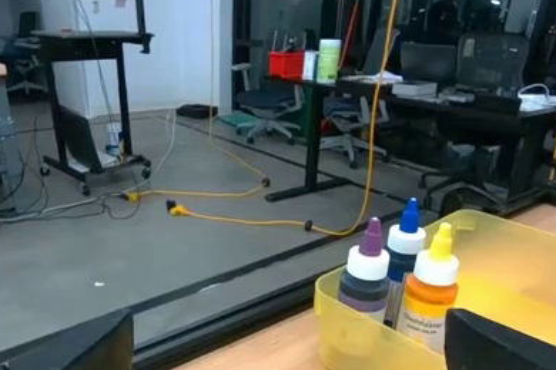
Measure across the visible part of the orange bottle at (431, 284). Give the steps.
Real span ≈ 3.2 cm
Endpoints: (408, 279), (457, 291)
Span in the image = sqrt((457 - 408)^2 + (291 - 279)^2) = 50 px
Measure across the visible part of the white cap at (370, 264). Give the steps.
Real span ≈ 2.6 cm
Endpoints: (349, 261), (388, 268)
Span in the image = sqrt((388 - 349)^2 + (268 - 261)^2) = 40 px
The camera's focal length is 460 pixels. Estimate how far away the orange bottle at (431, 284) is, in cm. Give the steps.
Distance from the camera = focal length * real span / span in the image = 460 * 3.2 / 50 = 29.4 cm
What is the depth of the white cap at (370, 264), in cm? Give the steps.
Distance from the camera = focal length * real span / span in the image = 460 * 2.6 / 40 = 29.9 cm
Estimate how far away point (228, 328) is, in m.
0.39
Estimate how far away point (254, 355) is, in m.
0.37
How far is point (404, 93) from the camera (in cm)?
205.1
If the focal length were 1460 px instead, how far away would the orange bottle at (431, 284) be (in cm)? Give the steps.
Distance from the camera = focal length * real span / span in the image = 1460 * 3.2 / 50 = 93.4 cm
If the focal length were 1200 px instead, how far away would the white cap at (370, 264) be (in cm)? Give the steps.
Distance from the camera = focal length * real span / span in the image = 1200 * 2.6 / 40 = 78.0 cm
